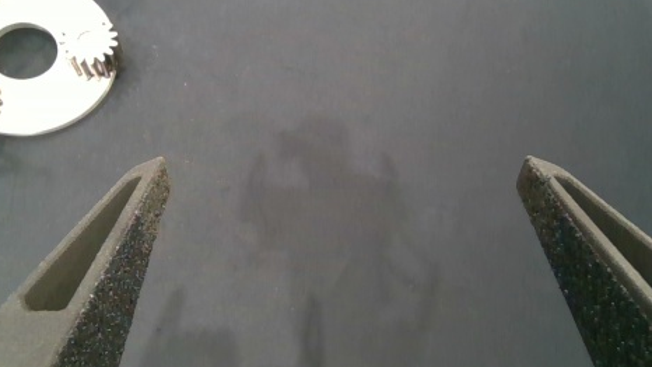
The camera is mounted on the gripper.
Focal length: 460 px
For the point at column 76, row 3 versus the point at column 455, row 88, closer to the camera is the point at column 76, row 3.
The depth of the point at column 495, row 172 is 42.3 cm.
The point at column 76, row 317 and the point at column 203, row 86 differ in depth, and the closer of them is the point at column 76, row 317.
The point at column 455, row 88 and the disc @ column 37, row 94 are 35.7 cm apart.
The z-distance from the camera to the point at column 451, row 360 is 36.3 cm.
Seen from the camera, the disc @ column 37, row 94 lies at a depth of 33.4 cm.
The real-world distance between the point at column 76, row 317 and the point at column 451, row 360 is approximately 34.4 cm.
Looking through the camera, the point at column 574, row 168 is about 44.5 cm away.
